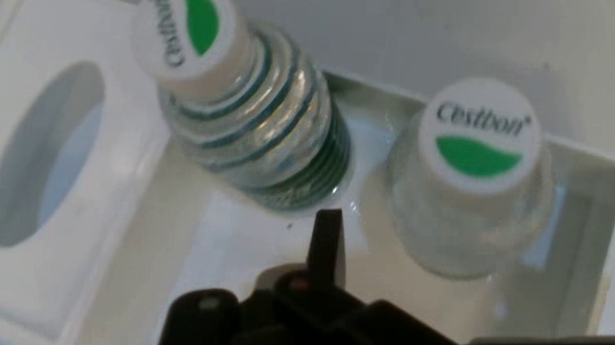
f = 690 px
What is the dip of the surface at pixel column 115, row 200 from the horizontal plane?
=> 2 degrees.
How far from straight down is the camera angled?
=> 17 degrees.
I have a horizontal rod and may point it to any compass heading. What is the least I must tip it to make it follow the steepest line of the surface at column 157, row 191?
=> 90 degrees.
